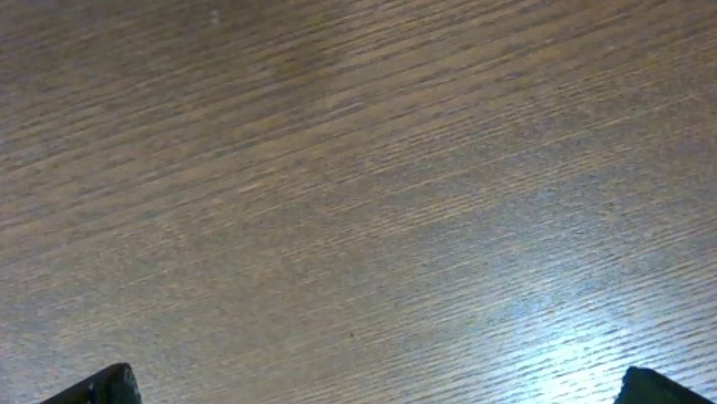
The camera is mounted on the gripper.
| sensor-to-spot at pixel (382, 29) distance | 174 mm |
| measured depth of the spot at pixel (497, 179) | 183 mm |
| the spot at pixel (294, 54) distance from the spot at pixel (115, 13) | 63 mm |
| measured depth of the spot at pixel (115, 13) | 174 mm |
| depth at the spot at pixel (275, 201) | 186 mm |
